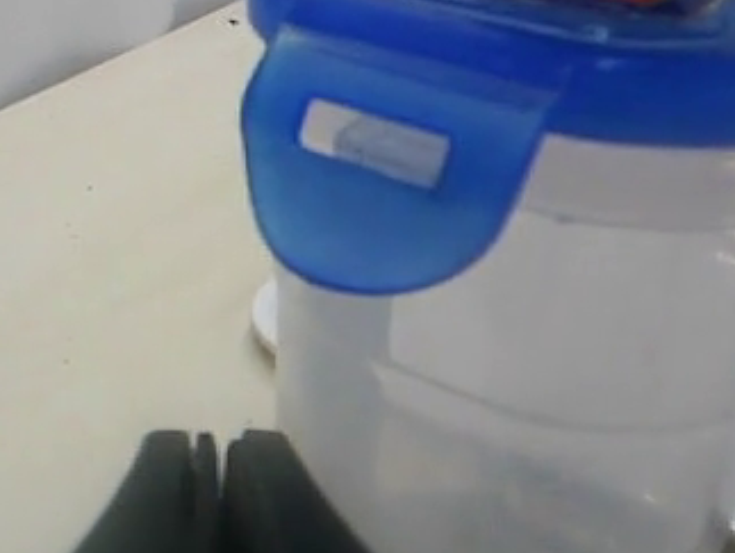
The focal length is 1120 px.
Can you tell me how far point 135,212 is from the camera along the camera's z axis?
1.470ft

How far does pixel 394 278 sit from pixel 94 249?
322mm

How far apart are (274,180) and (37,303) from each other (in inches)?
11.15

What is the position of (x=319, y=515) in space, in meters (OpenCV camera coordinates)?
(-0.004, 0.021, 0.097)

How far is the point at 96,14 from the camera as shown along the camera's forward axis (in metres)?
0.59

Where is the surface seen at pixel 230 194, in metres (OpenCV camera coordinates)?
(-0.057, -0.035, 0.467)

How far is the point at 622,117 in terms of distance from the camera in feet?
0.37

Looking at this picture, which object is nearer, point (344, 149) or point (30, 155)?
point (344, 149)

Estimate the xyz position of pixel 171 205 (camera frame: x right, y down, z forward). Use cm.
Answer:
(-8.1, -2.9, 45.6)

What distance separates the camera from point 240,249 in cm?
42.8

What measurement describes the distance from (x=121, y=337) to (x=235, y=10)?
368 millimetres

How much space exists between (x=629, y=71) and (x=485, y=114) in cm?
1.4

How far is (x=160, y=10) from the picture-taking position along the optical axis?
2.103ft

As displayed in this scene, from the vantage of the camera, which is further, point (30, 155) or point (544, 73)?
point (30, 155)

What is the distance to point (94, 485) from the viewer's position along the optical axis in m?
0.31

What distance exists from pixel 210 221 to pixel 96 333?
0.09m

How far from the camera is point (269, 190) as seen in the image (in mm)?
124

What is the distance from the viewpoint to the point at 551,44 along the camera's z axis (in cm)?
11.5

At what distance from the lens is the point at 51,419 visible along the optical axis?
1.086 feet

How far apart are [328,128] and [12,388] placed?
0.25 metres
